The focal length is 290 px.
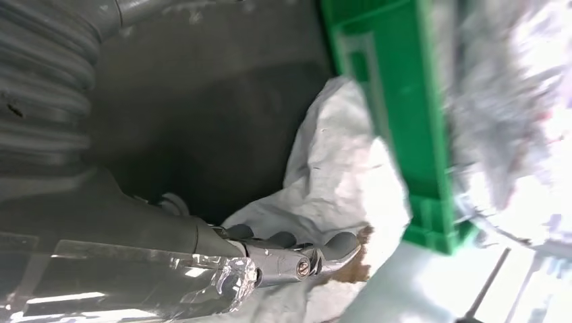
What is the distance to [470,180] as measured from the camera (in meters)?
0.21

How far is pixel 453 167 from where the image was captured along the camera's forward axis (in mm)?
219

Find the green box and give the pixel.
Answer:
(398, 121)

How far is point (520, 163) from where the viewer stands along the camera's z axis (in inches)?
9.04
